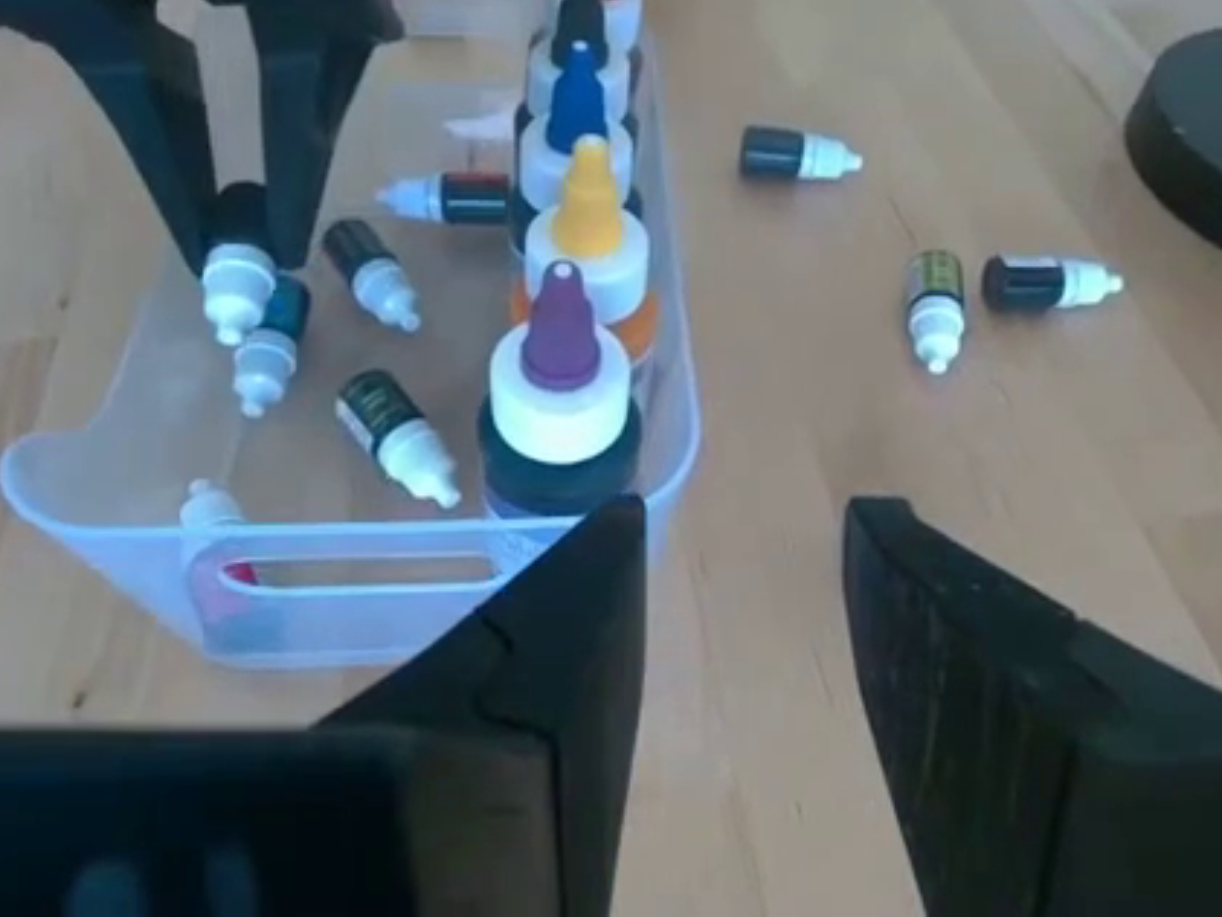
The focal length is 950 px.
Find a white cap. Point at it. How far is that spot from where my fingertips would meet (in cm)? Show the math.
Where the fingertips would meet: at (755, 558), depth: about 10.9 cm
White cap: at (239, 268), depth: about 24.5 cm
Forward = object depth - fingertip depth = 24.5 - 10.9 = 13.6 cm
Right of the fingertips: about -12.1 cm
Down from the fingertips: about -5.2 cm
Distance = sqrt(forward^2 + right^2 + down^2) = sqrt(13.6^2 + (-12.1)^2 + (-5.2)^2) = 18.9 cm
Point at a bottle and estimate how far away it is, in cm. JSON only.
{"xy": [361, 253], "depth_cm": 30.8}
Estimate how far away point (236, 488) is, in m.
0.27
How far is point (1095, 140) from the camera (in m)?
0.41
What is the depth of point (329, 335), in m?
0.31
